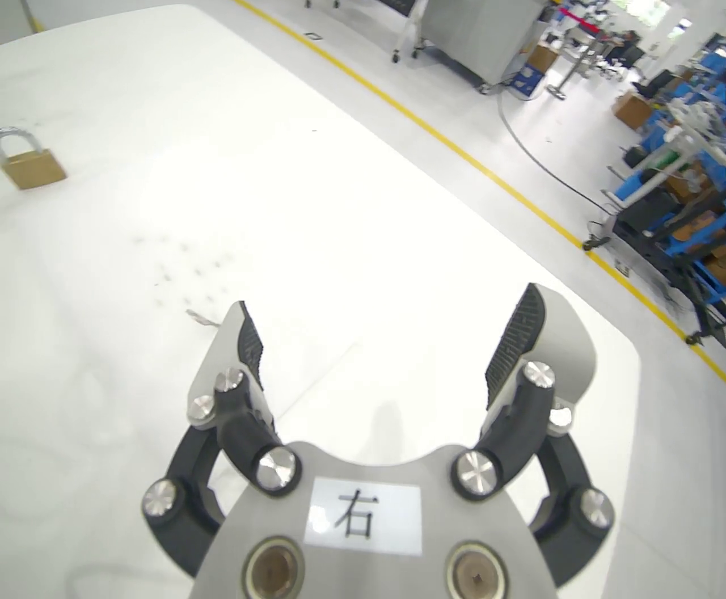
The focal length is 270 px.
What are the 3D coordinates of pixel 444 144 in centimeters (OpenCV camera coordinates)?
(60.3, -103.6, 192.8)

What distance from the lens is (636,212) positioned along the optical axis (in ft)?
5.483

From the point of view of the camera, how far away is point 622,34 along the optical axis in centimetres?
389.1

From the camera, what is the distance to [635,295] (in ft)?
5.545

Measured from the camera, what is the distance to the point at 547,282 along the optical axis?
0.366 m

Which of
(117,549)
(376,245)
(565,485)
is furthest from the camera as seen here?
(376,245)

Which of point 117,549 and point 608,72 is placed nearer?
point 117,549

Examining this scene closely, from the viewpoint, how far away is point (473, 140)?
2.096 metres

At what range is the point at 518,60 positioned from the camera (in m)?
2.643

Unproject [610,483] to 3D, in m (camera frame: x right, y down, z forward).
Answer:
(0.260, 0.203, 0.257)

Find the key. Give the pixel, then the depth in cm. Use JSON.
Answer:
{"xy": [198, 319], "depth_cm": 22.6}

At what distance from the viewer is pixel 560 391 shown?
79mm

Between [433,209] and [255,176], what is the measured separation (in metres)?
0.231

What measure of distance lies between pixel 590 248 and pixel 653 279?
26.76 inches

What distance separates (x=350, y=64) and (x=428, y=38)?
1.171 meters

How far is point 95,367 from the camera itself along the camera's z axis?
0.193 metres

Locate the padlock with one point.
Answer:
(31,165)

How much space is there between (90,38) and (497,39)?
10.681 ft
